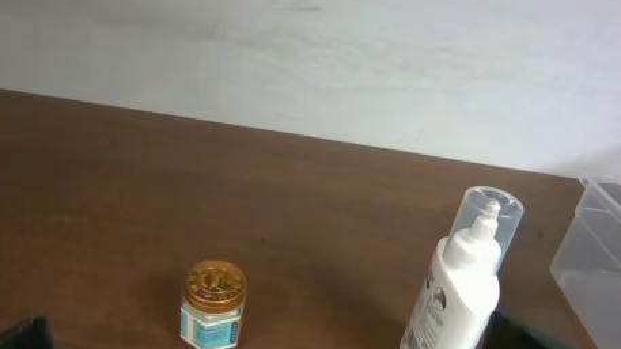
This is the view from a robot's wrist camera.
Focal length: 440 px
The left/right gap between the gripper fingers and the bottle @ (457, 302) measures 4 inches to the right.
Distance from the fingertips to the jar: 7 inches.
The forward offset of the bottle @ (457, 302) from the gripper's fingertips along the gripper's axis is 4 inches.
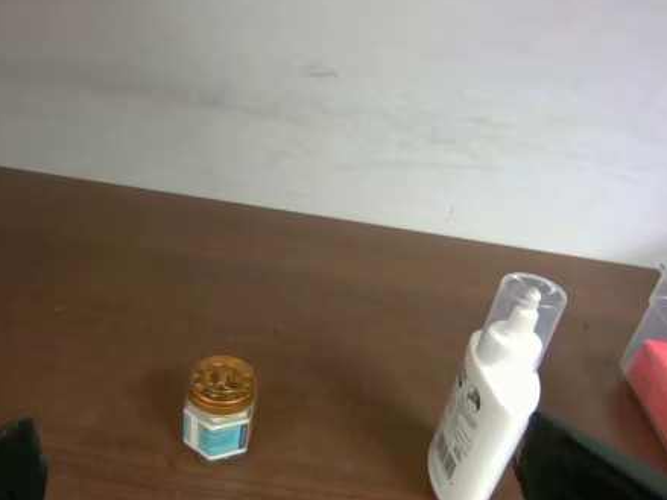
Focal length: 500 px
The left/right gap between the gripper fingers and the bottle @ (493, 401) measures 4 inches to the right.
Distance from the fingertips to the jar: 7 inches.
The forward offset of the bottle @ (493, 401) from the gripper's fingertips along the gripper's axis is 4 inches.
